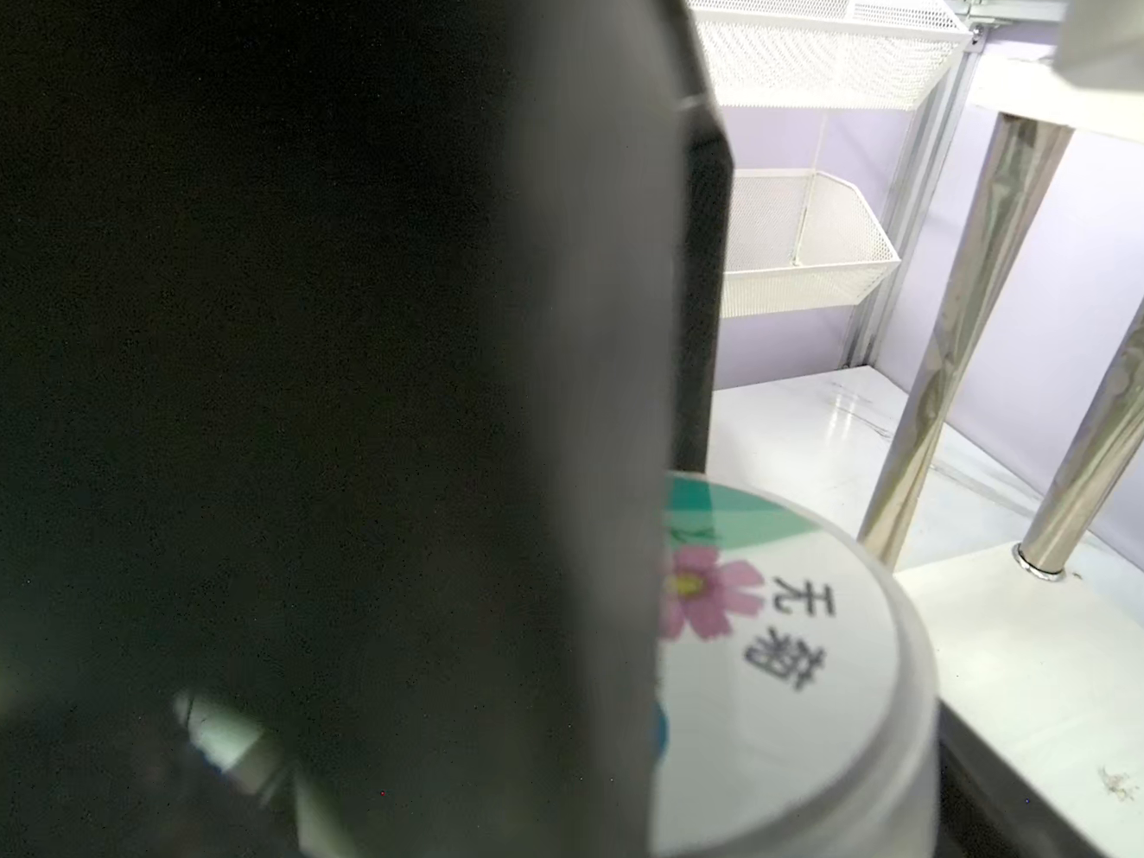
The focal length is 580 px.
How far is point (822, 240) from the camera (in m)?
0.60
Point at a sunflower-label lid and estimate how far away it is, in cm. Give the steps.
Pixel: (780, 645)
Edges: (659, 667), (895, 678)
Size in pixels = sqrt((895 - 659)^2 + (678 - 667)^2) = 236 px
True size: about 2.5 cm
Depth = focal length * true size / size in pixels = 580 * 2.5 / 236 = 6.1 cm
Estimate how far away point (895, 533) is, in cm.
30.0
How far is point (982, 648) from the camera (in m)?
0.34
